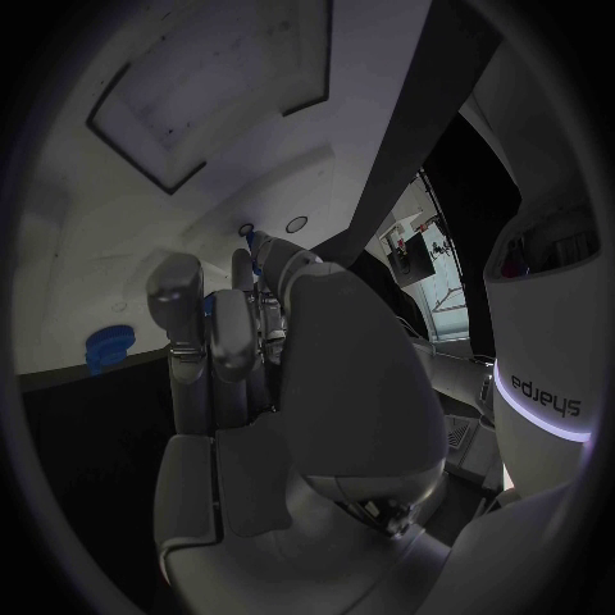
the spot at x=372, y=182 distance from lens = 16.1 cm
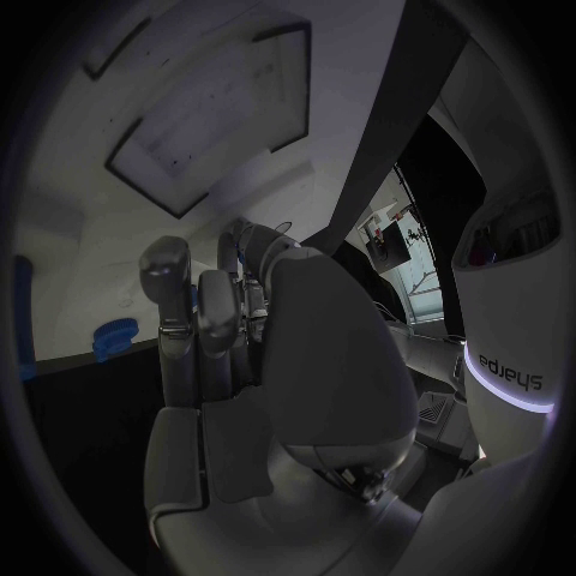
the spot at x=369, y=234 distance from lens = 157.8 cm
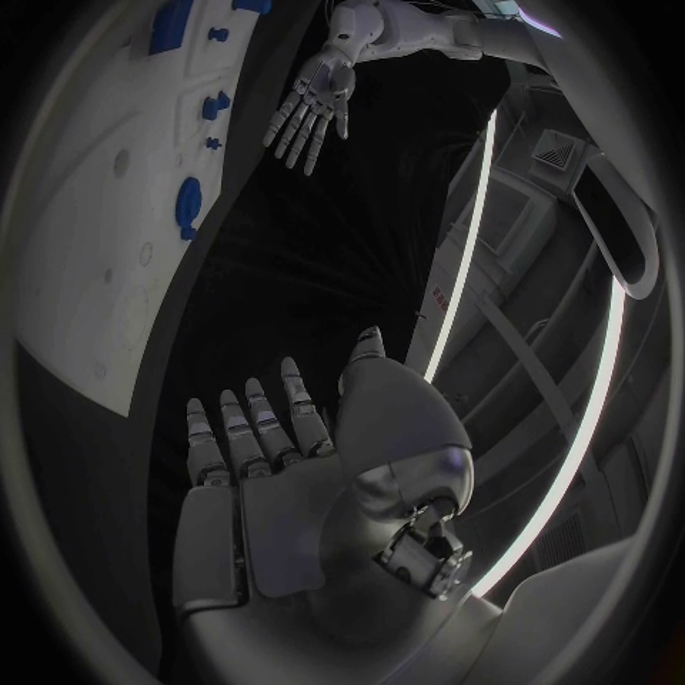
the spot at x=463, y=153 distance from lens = 97.1 cm
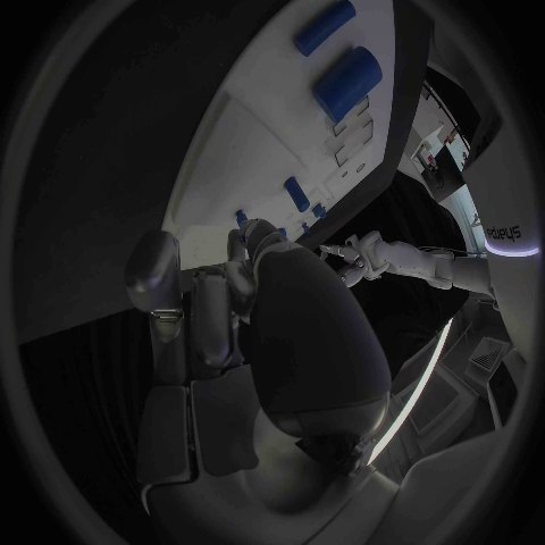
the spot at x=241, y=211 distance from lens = 17.8 cm
